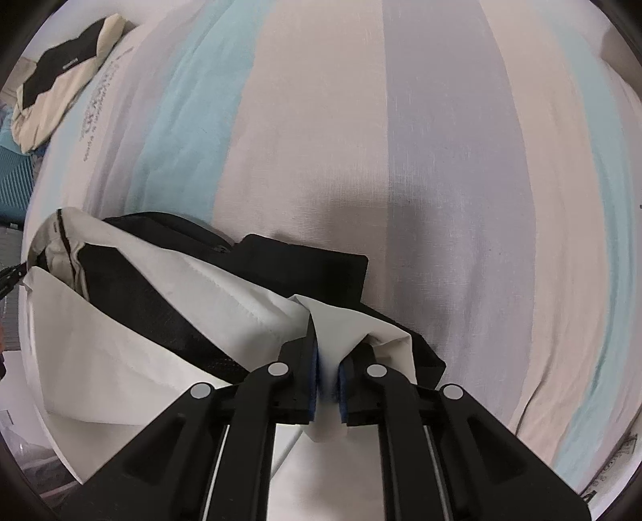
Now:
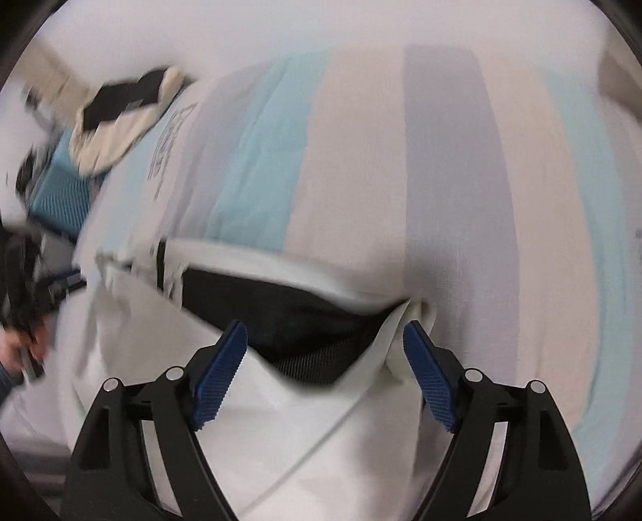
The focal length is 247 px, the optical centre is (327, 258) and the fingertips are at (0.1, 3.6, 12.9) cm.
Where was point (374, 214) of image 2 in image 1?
[340, 141]
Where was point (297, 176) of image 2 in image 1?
[238, 102]
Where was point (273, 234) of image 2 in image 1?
[205, 177]
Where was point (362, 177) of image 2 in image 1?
[324, 95]
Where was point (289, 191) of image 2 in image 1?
[227, 121]
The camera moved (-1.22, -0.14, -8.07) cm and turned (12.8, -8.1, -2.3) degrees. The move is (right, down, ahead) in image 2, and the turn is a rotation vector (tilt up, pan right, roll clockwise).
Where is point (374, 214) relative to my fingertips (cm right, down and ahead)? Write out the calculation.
Match in image 1: (340, 141)
Lens distortion: too large to triangulate
Depth by eye: about 28.4 cm
Right of the camera: about 5.5 cm
Down from the camera: about -5.2 cm
Offset = (right, down, depth) - fingertips = (5.5, -5.2, 28.4) - (0.1, 3.6, 12.9) = (5.4, -8.8, 15.5) cm
Would closing now pinch that exact spot? no
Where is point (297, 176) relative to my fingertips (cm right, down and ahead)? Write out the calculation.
Match in image 1: (238, 102)
Lens distortion: too large to triangulate
Depth by eye: about 32.2 cm
Right of the camera: about -4.2 cm
Down from the camera: about -11.3 cm
Offset = (right, down, depth) - fingertips = (-4.2, -11.3, 32.2) - (0.1, 3.6, 12.9) = (-4.3, -14.9, 19.3) cm
Would closing now pinch that exact spot? no
